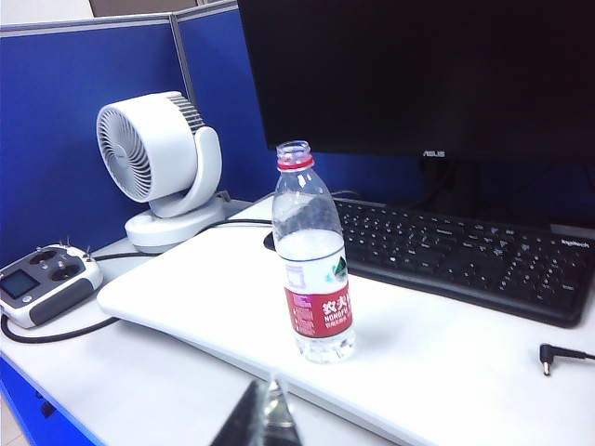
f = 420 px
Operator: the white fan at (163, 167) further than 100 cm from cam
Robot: nope
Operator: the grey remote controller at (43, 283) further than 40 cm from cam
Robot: yep
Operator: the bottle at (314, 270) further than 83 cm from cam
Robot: nope
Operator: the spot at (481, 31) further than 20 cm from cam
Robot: yep
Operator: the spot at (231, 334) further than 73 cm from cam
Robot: nope
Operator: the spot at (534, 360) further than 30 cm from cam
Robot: yep
